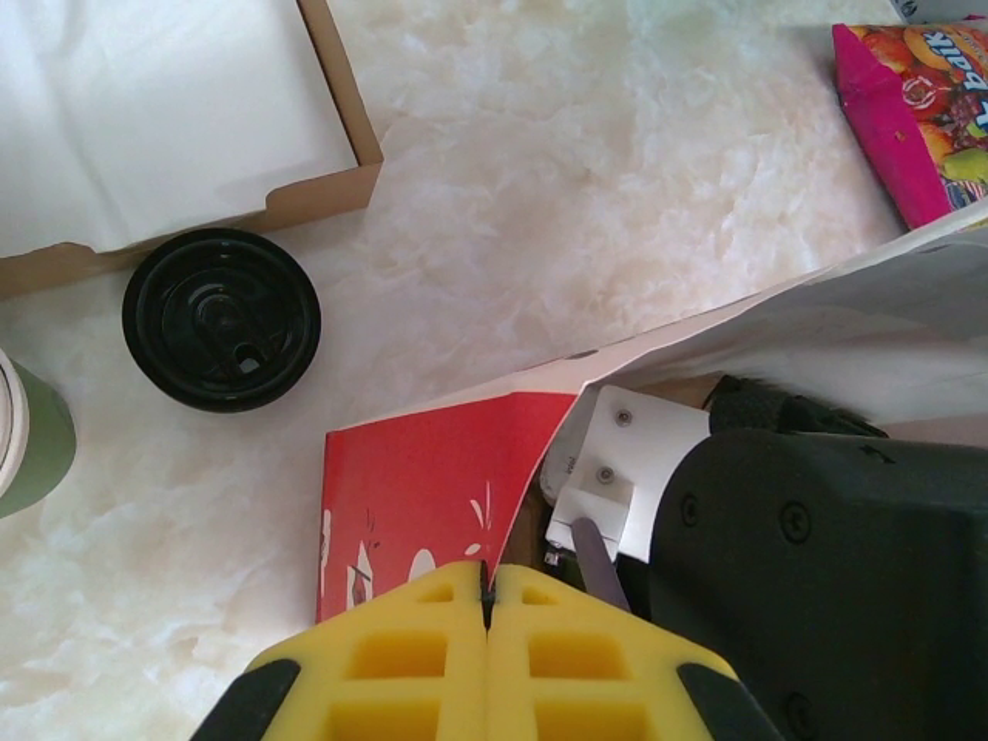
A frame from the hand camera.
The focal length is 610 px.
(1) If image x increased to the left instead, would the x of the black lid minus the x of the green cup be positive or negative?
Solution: Negative.
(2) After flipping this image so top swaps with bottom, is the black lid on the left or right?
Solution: Left.
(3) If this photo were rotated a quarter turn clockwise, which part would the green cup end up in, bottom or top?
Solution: Top.
